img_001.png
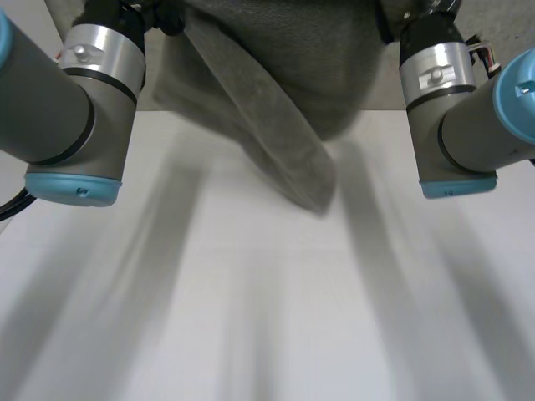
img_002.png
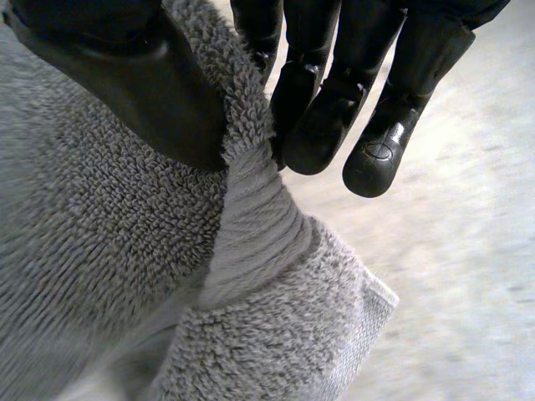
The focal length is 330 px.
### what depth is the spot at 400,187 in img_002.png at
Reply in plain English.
The z-distance from the camera to the spot at 400,187 in img_002.png is 23.7 in.

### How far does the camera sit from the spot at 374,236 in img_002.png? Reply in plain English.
The spot at 374,236 in img_002.png sits 23.0 in from the camera.

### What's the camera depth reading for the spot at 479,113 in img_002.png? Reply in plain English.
The scene depth at the spot at 479,113 in img_002.png is 25.2 in.

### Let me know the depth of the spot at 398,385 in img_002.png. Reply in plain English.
The spot at 398,385 in img_002.png appears at a camera distance of 19.9 in.

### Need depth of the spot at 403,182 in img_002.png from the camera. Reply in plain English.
The distance from the camera to the spot at 403,182 in img_002.png is 23.8 in.

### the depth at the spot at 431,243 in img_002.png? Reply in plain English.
Measured from the camera, the spot at 431,243 in img_002.png is 22.5 in away.

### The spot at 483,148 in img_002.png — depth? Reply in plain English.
The z-distance from the camera to the spot at 483,148 in img_002.png is 24.4 in.

